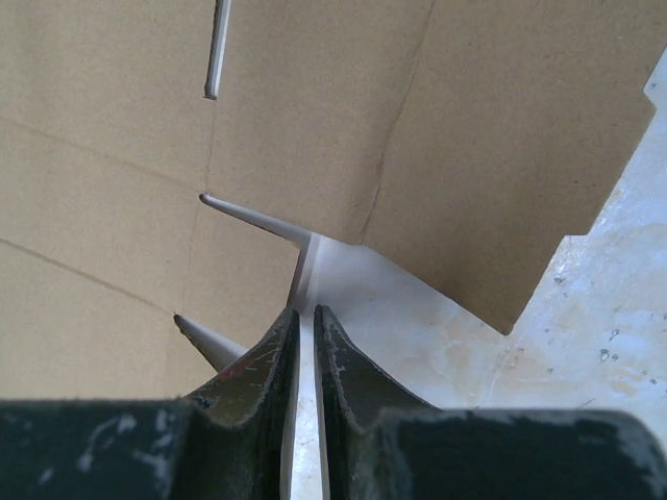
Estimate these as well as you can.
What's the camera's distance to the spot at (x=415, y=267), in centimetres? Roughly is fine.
~13 cm

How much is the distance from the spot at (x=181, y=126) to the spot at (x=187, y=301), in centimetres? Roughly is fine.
~6 cm

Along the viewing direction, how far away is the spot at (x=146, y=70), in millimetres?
~133 mm

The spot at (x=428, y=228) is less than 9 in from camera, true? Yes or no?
yes

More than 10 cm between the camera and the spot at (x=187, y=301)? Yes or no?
yes

